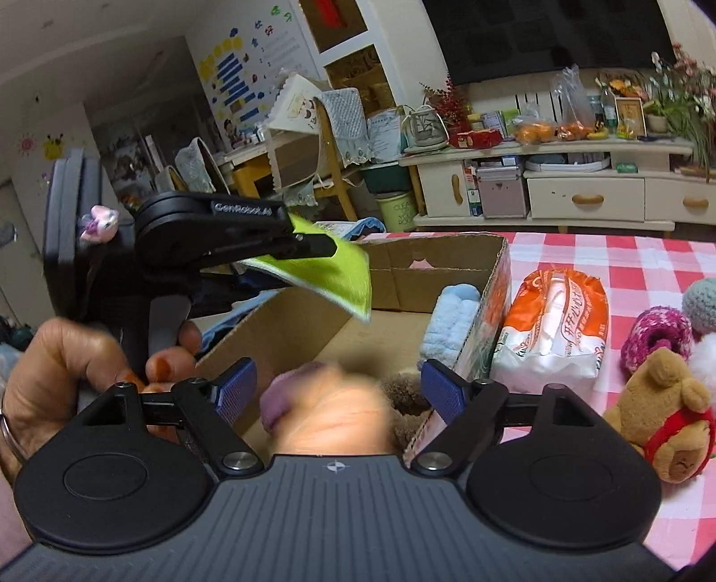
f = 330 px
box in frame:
yes
